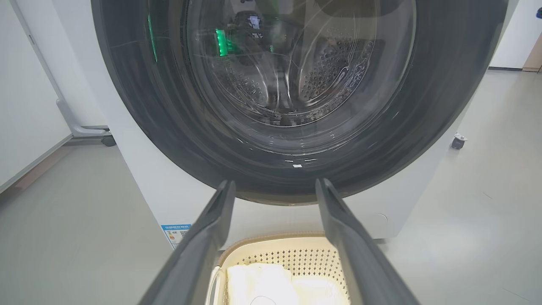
Operator: Of the point at (148, 101) and the point at (253, 284), which has the smaller depth?
Robot: point at (148, 101)
Operator: Find the distance between the washing machine near (144, 178) and the camera. I need it in inches. Digits only.
Robot: 14
Operator: What's the camera's distance to the point at (250, 158), in inches? Digits only.
Robot: 13
Operator: Identify the one closer to the camera: the point at (484, 267) or the drum near (335, 72).
Robot: drum near (335, 72)
Operator: If you stretched a string from the drum near (335, 72) straight to the washing machine near (144, 178), how long would it be, in inches? Digits only.
Robot: 15
Operator: What's the straight distance from the point at (153, 140) over to the point at (47, 119), in inches? Digits only.
Robot: 37
Operator: Is the point at (272, 117) nearer to the point the photo was taken from than the point at (47, 119)? True or false?
Robot: true
Operator: Give me the range from the camera to the point at (153, 140). I need it in inches. Digits only.
Robot: 11
